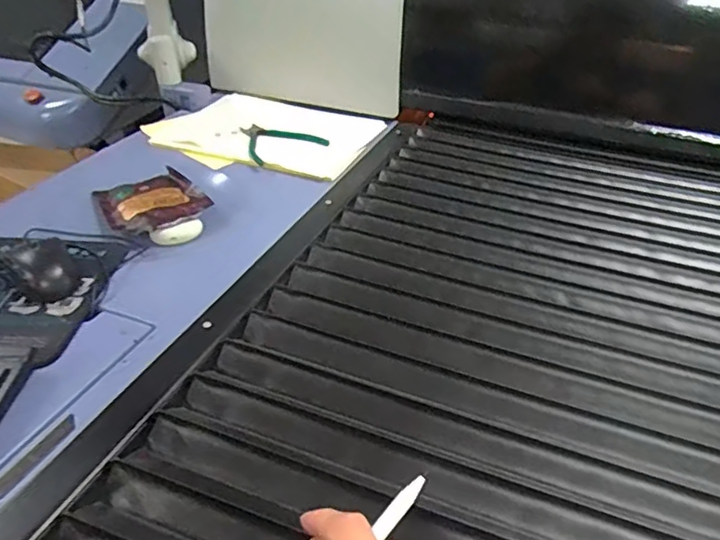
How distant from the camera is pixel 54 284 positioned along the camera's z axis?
24.42 inches

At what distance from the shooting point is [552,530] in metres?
0.43

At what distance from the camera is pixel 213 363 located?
0.55 meters

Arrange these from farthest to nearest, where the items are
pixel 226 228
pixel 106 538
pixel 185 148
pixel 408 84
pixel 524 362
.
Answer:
pixel 408 84 > pixel 185 148 > pixel 226 228 > pixel 524 362 > pixel 106 538

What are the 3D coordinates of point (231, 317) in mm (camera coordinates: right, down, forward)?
(-129, 48, 602)

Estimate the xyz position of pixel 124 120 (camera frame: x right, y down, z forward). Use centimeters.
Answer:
(-63.9, -40.7, 162.9)

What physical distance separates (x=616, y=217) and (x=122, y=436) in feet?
2.16

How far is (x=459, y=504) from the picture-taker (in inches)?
17.23

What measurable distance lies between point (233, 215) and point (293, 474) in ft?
1.35

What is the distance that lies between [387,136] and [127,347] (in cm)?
58.2

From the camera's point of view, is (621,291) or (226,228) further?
(226,228)

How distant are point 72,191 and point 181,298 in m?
0.31

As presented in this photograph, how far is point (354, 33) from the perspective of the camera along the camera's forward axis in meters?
1.27

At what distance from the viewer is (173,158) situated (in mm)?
872

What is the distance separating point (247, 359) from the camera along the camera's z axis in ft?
1.82

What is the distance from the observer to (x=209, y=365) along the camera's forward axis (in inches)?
21.77

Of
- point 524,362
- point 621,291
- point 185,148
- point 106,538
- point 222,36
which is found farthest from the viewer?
point 222,36

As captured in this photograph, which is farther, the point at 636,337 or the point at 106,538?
the point at 636,337

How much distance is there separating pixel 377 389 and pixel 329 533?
0.764ft

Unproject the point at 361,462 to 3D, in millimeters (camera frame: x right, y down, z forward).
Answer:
(1, 154, 473)

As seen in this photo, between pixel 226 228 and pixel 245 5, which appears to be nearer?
pixel 226 228

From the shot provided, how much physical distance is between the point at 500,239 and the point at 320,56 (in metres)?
0.73

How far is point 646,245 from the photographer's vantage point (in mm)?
742
